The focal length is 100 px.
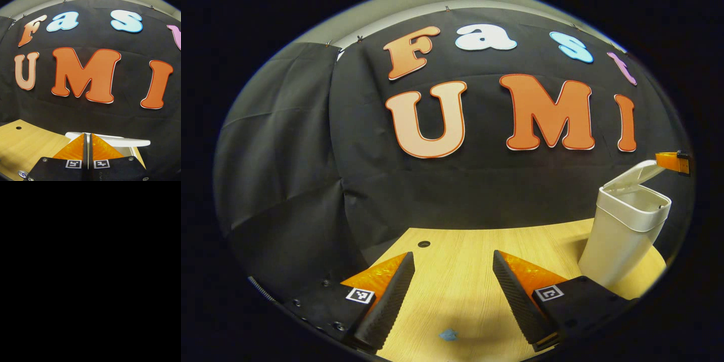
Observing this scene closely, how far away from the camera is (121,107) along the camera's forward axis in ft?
1.507

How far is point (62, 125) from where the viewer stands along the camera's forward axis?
568 mm

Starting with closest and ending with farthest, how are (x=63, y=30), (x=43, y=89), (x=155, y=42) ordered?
(x=155, y=42)
(x=63, y=30)
(x=43, y=89)

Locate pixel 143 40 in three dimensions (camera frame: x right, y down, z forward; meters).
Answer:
(0.282, -0.303, 0.369)

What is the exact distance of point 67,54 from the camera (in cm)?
44.5

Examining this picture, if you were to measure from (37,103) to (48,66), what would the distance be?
0.982 ft

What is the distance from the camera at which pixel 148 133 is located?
1.496ft

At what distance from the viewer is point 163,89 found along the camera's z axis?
1.288 feet

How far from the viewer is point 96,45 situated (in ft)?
1.359

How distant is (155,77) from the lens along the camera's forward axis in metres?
0.391

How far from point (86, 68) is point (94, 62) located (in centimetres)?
5.0

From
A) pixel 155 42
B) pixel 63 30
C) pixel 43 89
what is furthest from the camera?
pixel 43 89

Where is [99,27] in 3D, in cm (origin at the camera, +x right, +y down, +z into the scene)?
(5.0, -38.5, 39.3)

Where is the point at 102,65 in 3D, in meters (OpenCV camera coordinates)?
(0.057, -0.133, 0.429)

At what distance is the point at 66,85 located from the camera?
0.485 metres

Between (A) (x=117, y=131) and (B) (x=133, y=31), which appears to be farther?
(A) (x=117, y=131)

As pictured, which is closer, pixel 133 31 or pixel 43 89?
pixel 133 31

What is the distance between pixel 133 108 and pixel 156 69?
0.271 m

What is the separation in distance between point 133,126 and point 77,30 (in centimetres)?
69.1

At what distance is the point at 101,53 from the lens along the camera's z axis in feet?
1.367

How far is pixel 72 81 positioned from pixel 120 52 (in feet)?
0.964

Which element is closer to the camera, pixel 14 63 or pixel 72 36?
pixel 72 36

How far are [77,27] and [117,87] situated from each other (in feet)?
1.429
